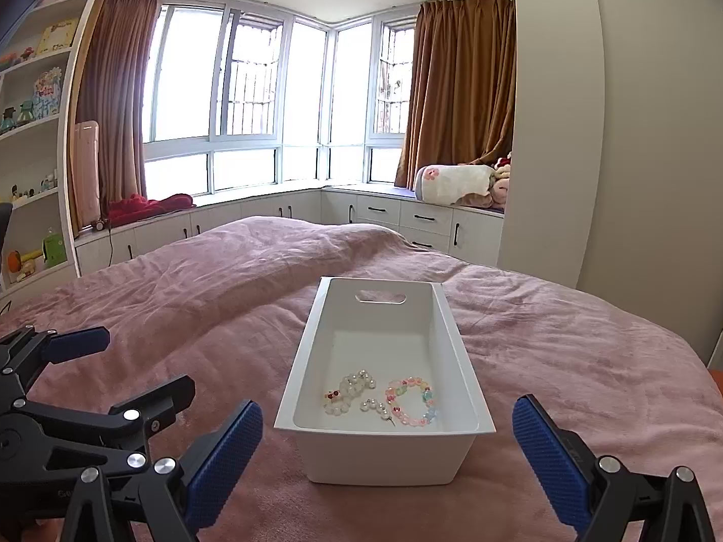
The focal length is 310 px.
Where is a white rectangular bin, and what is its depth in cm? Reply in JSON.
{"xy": [412, 337], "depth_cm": 51.7}
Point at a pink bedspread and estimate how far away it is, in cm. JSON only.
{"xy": [216, 308], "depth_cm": 50.0}
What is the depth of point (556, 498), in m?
0.072
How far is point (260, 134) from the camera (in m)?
2.164
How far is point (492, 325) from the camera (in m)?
0.557
